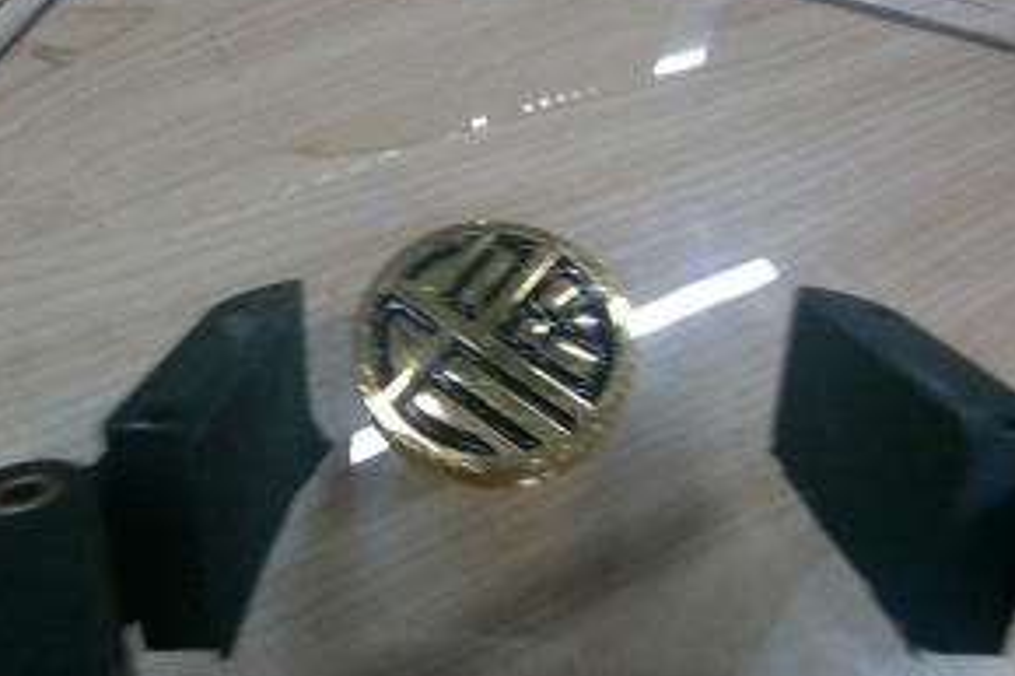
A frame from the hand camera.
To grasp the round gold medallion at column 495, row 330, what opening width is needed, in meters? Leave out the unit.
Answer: 0.031
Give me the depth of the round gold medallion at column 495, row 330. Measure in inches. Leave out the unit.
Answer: 3.5
